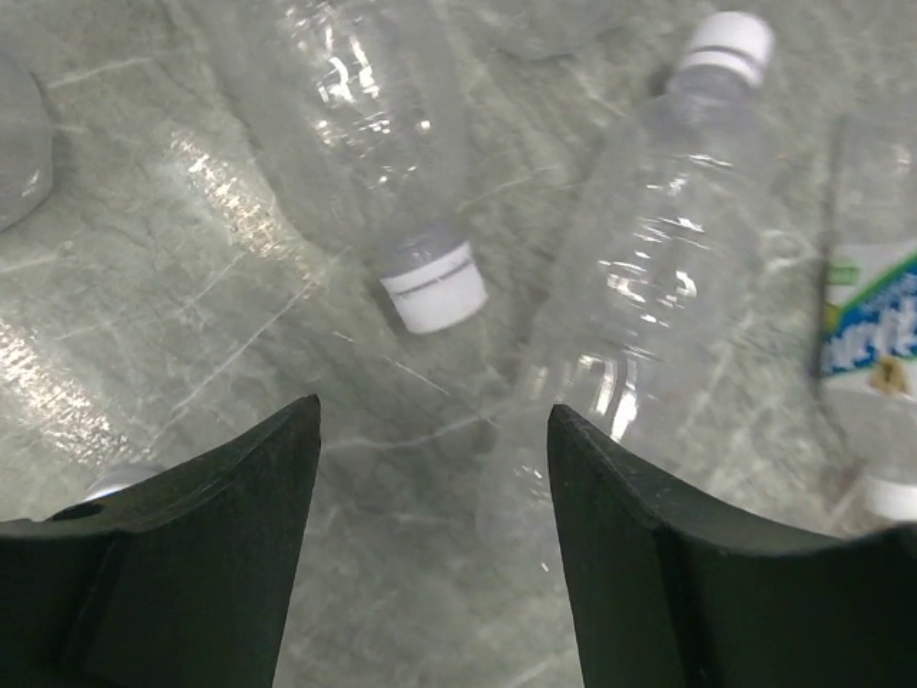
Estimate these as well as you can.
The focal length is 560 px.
If the camera image were flipped horizontally, on which side of the cap @ (734, 42) would the bottle @ (346, 92) appear, right or left? -> right
Suppose a half-photo thumbnail must include the cap @ (734, 42). Which half, right or left, should it show? -> right
